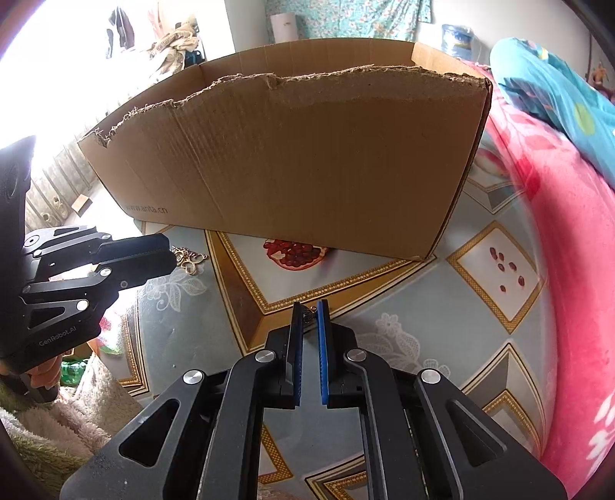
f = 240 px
The z-distance from the camera to the cardboard box at pixel (308, 154) is 3.8 inches.
The z-distance from the camera to the point at (282, 332) is 3.7 inches.
The z-distance from the camera to the point at (288, 129) is 3.4 inches.
The z-distance from the camera to the point at (475, 359) is 3.9 inches.
The z-distance from the camera to the point at (434, 373) is 2.5 inches.
The z-distance from the camera to the point at (325, 336) is 3.5 inches.
Between the point at (295, 114) and the point at (338, 57), the one that comes first in depth is the point at (295, 114).
